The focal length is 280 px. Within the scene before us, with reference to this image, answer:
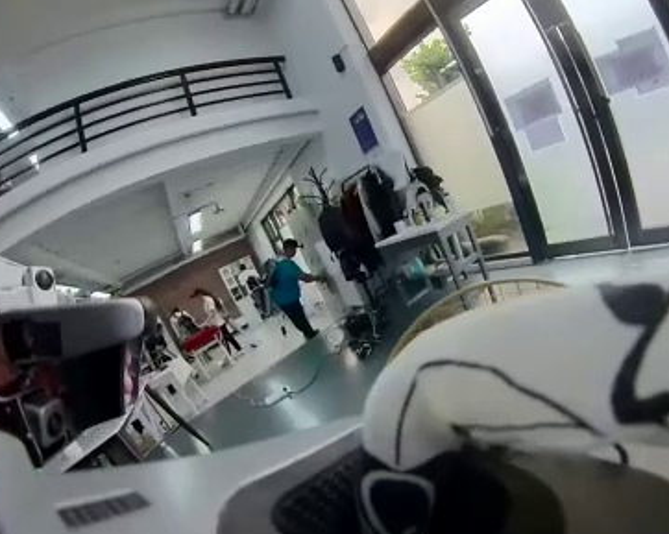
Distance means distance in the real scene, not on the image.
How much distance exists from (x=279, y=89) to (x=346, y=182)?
1.769 m

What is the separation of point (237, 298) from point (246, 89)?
3.618 meters

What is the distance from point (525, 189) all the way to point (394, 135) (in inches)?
55.29

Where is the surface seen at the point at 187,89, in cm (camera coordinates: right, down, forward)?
(-186.0, -213.0, 304.3)

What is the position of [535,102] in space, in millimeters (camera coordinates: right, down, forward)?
(1492, -1333, 1647)

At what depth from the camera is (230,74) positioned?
3.305 meters

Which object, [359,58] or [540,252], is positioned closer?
[540,252]

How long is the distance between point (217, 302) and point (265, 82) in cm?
373.9

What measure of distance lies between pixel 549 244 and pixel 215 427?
3396mm

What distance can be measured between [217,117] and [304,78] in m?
1.304

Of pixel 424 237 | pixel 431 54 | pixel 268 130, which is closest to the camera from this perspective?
pixel 424 237

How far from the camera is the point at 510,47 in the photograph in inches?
62.92

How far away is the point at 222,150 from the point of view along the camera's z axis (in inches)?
118.47

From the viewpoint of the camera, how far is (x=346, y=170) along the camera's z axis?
343.2 cm

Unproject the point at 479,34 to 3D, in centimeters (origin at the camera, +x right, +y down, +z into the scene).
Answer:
(110.3, -199.8, 175.2)

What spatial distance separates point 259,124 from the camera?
3.206 meters

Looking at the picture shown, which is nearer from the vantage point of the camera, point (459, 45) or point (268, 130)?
point (459, 45)

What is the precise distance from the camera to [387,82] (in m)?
2.715

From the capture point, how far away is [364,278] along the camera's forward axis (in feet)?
9.737

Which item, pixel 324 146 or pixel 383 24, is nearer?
pixel 383 24

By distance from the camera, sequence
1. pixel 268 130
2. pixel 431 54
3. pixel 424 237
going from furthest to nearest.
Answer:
pixel 268 130 > pixel 431 54 > pixel 424 237

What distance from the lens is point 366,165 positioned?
2.960 metres

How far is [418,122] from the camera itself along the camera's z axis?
2.702m
